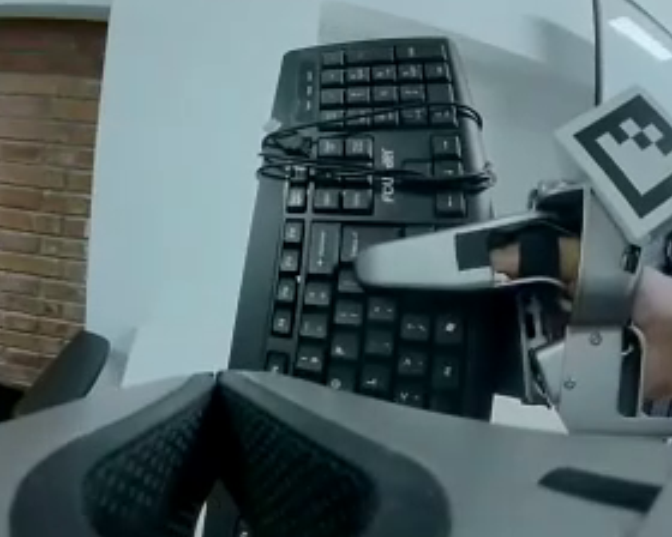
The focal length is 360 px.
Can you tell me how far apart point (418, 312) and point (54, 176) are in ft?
2.884

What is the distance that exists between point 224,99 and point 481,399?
24.49 inches

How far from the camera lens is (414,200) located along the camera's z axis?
0.226 metres

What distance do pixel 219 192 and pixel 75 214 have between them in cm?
41.3

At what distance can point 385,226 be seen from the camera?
224 mm

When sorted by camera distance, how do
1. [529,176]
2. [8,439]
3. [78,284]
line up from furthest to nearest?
[529,176] > [78,284] > [8,439]

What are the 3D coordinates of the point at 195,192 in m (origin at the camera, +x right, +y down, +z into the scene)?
(-0.260, -0.141, 0.636)

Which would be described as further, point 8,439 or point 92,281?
point 92,281

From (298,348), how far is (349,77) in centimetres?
19.5

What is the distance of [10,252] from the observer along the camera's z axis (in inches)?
26.60

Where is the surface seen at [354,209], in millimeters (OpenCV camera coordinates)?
(12, -36, 227)

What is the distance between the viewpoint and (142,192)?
59.8 centimetres

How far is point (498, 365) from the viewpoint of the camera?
0.207 meters

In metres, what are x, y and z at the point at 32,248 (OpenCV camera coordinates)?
(-0.750, -0.025, 0.696)

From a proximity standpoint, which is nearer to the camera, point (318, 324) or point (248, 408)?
point (248, 408)

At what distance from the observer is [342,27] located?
75.7 cm

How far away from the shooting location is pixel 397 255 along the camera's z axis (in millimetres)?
200

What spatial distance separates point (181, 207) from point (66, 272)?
0.425 m

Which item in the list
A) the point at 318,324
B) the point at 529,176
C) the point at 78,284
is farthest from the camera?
the point at 529,176

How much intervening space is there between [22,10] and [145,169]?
19.50 inches

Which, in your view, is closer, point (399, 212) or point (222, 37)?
point (399, 212)

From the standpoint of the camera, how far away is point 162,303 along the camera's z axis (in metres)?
0.675

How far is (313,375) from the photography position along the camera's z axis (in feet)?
0.678
